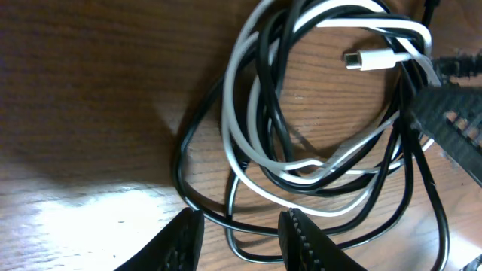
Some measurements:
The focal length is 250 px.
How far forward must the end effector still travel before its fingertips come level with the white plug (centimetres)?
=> Looks like 5.6 cm.
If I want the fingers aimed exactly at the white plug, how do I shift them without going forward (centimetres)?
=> About 7.0 cm right and 5.3 cm up.
